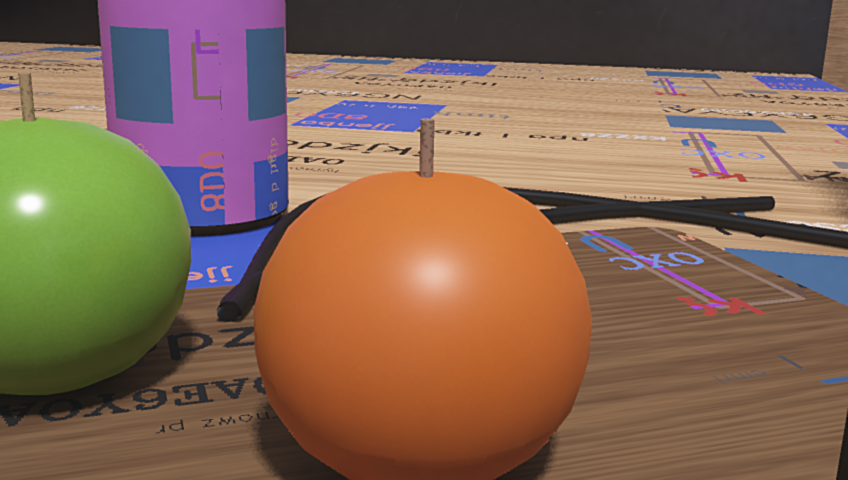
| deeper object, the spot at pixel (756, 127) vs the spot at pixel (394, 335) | The spot at pixel (756, 127). |
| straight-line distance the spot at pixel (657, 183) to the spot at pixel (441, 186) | 11.7 inches. |
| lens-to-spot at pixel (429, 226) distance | 5.8 inches. |
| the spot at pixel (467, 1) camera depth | 40.6 inches. |
